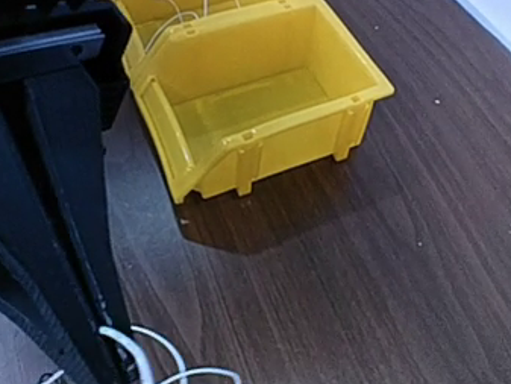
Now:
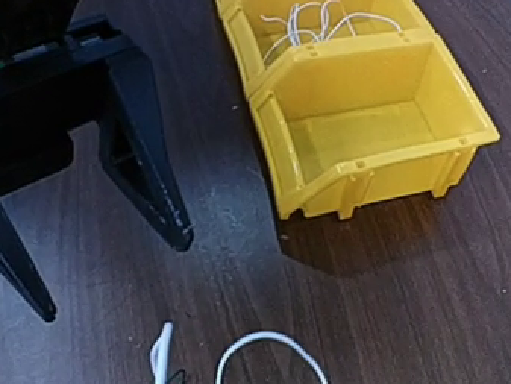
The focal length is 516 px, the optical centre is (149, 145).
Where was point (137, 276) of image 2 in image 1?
hidden
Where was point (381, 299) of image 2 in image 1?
[289, 269]
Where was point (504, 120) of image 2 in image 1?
[402, 73]
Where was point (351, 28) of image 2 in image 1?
[234, 2]
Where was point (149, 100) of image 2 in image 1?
moved
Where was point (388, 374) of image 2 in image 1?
[307, 343]
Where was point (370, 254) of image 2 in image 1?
[272, 224]
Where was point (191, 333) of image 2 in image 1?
hidden
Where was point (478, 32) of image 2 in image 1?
out of view
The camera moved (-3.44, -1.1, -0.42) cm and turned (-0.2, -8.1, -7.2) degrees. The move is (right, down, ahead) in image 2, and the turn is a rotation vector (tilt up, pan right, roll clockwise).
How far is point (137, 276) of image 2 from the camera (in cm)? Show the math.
Same point in image 1: hidden, so can't triangulate
Estimated depth: about 39.6 cm
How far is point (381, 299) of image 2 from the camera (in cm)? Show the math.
Same point in image 1: (289, 269)
Lens distortion: too large to triangulate
Estimated depth: about 35.2 cm
